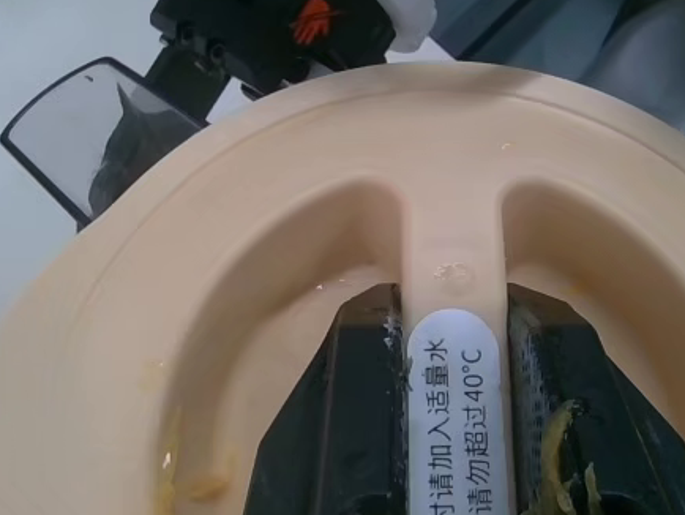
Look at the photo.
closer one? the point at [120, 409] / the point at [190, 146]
The point at [120, 409].

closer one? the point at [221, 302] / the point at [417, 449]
The point at [417, 449].

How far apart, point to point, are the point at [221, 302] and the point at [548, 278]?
Around 5.8 centimeters.

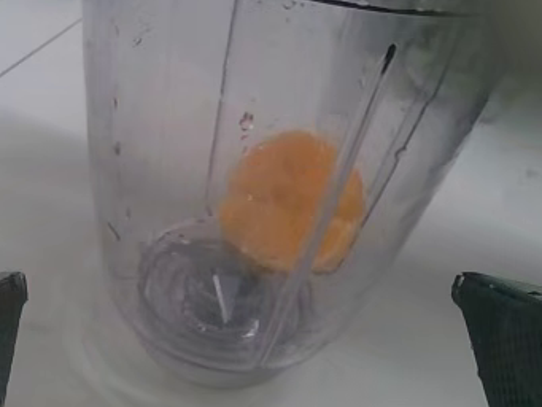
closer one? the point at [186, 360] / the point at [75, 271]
The point at [186, 360].

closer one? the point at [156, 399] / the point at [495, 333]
The point at [495, 333].

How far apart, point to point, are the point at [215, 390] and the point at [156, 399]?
Around 2.2 centimeters.

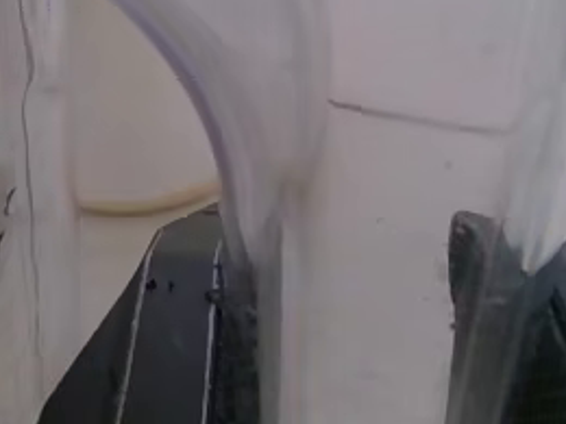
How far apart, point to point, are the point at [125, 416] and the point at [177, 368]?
Around 0.6 centimeters.

